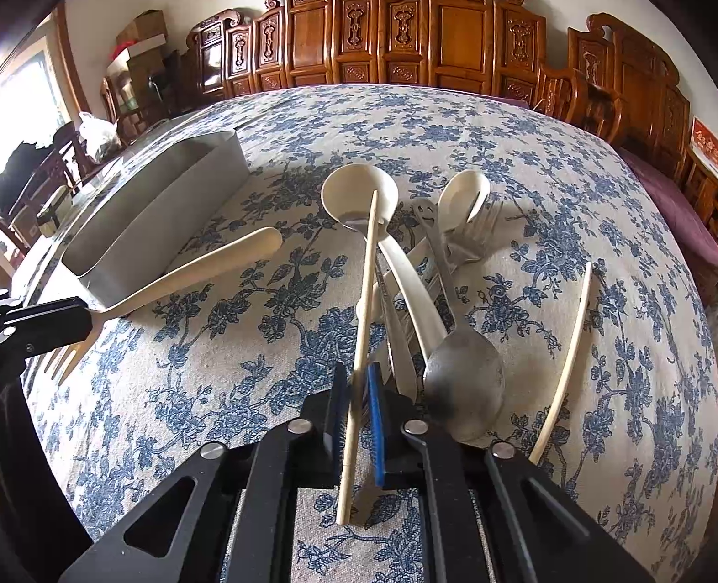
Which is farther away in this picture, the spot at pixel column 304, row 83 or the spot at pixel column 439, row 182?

spot at pixel column 304, row 83

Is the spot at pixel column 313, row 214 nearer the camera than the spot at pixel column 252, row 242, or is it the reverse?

spot at pixel column 252, row 242

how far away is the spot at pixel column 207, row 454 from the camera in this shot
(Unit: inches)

2.3

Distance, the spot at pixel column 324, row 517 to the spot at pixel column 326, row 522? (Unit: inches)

0.1

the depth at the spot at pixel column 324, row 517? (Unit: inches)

3.6

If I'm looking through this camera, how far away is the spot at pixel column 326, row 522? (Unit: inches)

3.6

